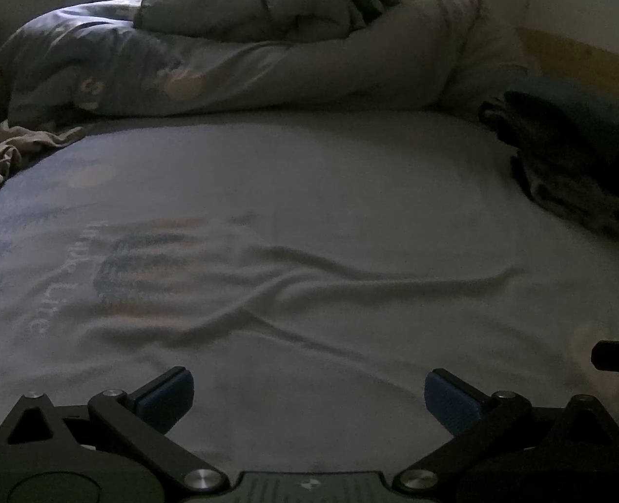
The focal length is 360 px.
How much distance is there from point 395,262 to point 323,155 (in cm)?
27.2

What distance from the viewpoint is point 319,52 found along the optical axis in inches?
27.89

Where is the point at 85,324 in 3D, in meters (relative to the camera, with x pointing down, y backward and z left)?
(0.051, -0.237, 0.170)

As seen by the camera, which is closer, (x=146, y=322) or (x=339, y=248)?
(x=146, y=322)

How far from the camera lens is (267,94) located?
0.710 metres

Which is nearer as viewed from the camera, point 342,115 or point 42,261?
point 42,261

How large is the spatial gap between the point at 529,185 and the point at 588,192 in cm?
11.3

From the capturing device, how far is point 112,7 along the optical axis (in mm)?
713

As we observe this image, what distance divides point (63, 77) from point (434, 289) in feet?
2.821

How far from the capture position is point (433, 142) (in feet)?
2.255

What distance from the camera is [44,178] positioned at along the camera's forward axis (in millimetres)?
458

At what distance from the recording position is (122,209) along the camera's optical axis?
0.380 meters

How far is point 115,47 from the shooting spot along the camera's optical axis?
2.042ft

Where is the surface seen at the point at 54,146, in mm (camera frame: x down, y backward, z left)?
(-211, -552, 478)

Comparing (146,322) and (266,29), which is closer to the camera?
(146,322)

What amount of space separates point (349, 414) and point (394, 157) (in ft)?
1.526

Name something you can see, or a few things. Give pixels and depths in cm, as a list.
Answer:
- bed (349, 206): 42.0 cm

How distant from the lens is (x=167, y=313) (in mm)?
257
